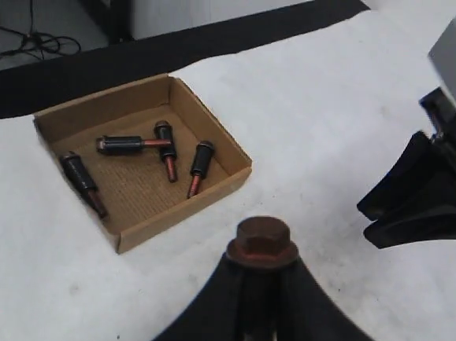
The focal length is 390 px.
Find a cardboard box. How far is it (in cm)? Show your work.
Location: (144, 204)
Edges: (111, 88), (186, 218)
Span in the image = sqrt((186 - 111)^2 + (218 - 88)^2) = 150 px
Actual span ≈ 16.0 cm
Distance from the camera = focal length * actual span / span in the image = 390 * 16.0 / 150 = 41.6 cm
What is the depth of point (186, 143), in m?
0.45
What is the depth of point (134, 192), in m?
0.40
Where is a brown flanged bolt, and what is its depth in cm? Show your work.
Location: (263, 247)
Edges: (230, 242), (292, 242)
Span in the image = 292 - 230 = 62 px
Actual span ≈ 1.8 cm
Distance from the camera = focal length * actual span / span in the image = 390 * 1.8 / 62 = 11.3 cm
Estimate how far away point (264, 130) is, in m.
0.50
